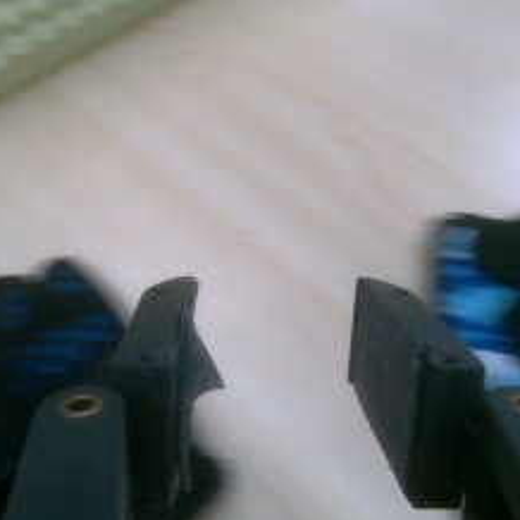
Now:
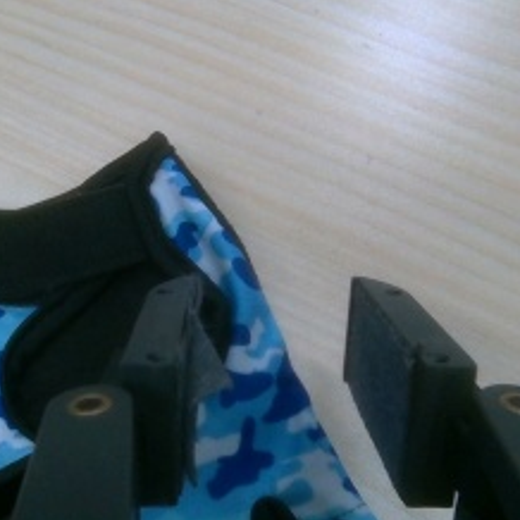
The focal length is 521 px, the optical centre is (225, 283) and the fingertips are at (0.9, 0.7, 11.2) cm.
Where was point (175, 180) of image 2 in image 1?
out of view
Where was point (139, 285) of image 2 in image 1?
out of view
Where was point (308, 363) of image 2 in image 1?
out of view
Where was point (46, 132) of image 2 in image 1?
[481, 173]
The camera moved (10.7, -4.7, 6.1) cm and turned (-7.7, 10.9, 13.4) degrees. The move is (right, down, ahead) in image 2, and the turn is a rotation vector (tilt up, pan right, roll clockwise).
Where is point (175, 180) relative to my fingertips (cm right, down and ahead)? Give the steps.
Same point in image 1: out of view, so can't triangulate
Estimated depth ≈ 14.0 cm
Right of the camera = (x - centre x) · depth / focal length = (175 - 225) · 14.0 / 521 = -1.3 cm
Down from the camera = (y - centre y) · depth / focal length = (180 - 283) · 14.0 / 521 = -2.8 cm
Offset = (right, down, depth) - fingertips = (-1.3, -2.8, 14.0) - (0.9, 0.7, 11.2) = (-2.2, -3.5, 2.8) cm
Between the fingers? no
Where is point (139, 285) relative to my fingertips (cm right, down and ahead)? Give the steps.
Same point in image 1: out of view, so can't triangulate
Estimated depth ≈ 13.4 cm
Right of the camera = (x - centre x) · depth / focal length = (139 - 225) · 13.4 / 521 = -2.2 cm
Down from the camera = (y - centre y) · depth / focal length = (285 - 283) · 13.4 / 521 = 0.1 cm
Offset = (right, down, depth) - fingertips = (-2.2, 0.1, 13.4) - (0.9, 0.7, 11.2) = (-3.1, -0.6, 2.2) cm
Between the fingers? no
